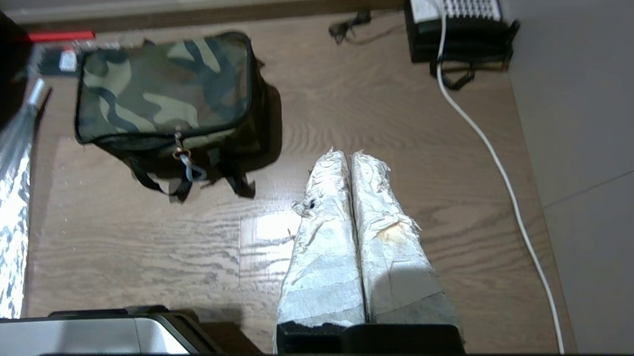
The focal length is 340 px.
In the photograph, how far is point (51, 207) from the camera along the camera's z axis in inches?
28.81

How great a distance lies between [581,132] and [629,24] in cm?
16.5

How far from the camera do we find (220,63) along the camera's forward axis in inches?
23.88

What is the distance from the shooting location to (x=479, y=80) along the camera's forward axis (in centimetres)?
76.2

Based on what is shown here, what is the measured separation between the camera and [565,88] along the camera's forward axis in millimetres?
588

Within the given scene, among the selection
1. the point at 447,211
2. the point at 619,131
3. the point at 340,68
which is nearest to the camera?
the point at 619,131

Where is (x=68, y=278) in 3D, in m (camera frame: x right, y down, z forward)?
(-0.506, 0.205, 0.681)

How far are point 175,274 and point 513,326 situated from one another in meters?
0.651

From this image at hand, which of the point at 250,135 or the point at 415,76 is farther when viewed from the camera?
the point at 415,76

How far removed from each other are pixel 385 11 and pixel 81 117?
2.277 feet

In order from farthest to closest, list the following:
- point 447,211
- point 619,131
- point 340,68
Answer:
point 340,68 > point 447,211 > point 619,131

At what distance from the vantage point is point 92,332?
1.311ft

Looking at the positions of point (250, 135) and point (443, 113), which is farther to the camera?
point (443, 113)

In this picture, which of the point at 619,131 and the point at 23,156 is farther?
the point at 23,156

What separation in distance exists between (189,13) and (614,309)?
3.362ft

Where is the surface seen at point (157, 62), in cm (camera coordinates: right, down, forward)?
(-28.7, -20.7, 61.0)

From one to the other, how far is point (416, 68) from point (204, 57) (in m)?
0.466

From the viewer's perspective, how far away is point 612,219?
50.3 centimetres

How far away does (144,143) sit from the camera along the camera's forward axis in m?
0.582

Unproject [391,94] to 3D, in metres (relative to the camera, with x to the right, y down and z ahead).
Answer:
(0.167, -0.187, 0.766)

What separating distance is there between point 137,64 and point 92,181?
1.004ft

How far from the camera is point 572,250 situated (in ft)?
1.939

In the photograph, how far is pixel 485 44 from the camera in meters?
0.735
